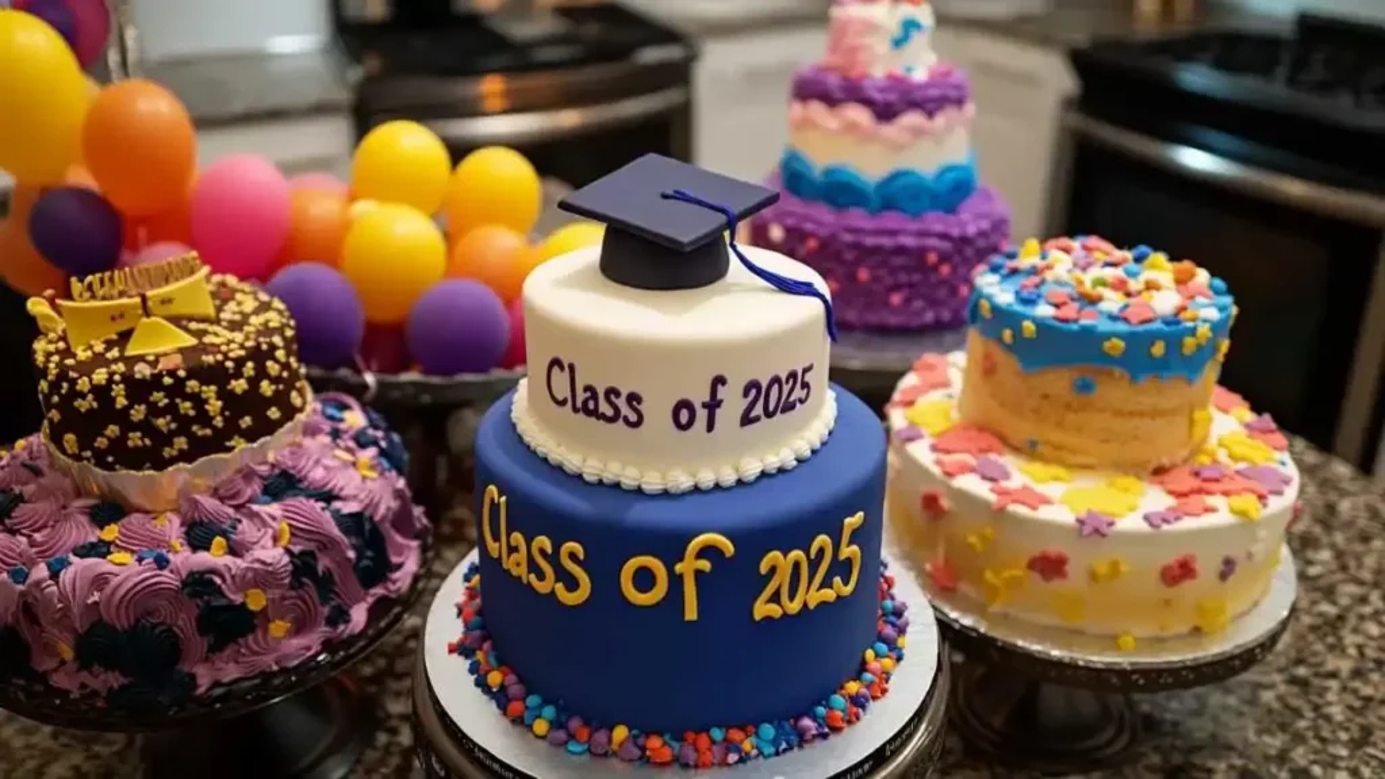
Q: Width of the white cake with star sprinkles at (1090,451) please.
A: The real-world width of the white cake with star sprinkles at (1090,451) is close to 23.9 centimeters.
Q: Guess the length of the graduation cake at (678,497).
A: From one end to the other, the graduation cake at (678,497) is roughly 30.4 centimeters.
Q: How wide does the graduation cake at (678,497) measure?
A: The breadth of the graduation cake at (678,497) is about 20.2 centimeters.
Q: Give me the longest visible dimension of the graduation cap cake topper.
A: Based on the photo, the length of the graduation cap cake topper is estimated at 14.0 centimeters.
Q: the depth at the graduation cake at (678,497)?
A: In this image, the depth of the graduation cake at (678,497) is roughly 92.2 centimeters.
